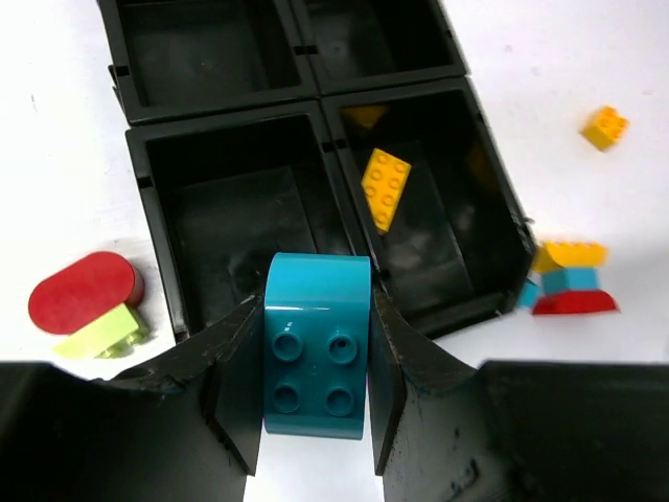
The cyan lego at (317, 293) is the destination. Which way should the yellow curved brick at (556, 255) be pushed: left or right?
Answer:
left
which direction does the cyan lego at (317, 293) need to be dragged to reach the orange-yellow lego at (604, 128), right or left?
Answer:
right
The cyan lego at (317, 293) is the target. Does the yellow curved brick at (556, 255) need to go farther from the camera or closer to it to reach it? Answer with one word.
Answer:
closer
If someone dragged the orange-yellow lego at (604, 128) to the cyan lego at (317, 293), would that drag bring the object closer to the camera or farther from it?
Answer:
closer
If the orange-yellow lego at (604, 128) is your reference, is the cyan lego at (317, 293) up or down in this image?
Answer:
down
